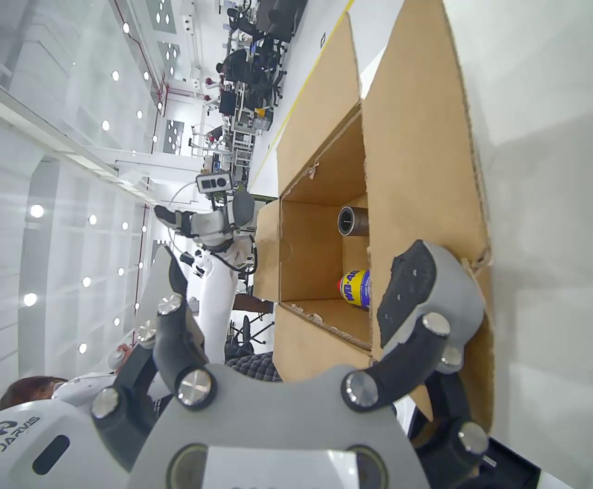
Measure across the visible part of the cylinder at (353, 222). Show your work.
Physical size: about 5.0 cm
Edges: (353, 206), (353, 236)
Size in the image = 236 - 206 = 30 px
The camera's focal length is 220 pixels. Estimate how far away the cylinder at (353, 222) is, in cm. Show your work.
Depth = focal length * physical size / size in the image = 220 * 5.0 / 30 = 36.7 cm
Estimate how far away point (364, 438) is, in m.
0.05
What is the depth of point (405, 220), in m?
0.14
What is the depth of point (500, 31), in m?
0.21
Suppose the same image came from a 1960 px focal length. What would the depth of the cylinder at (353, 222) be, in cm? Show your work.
Depth = focal length * physical size / size in the image = 1960 * 5.0 / 30 = 326.7 cm
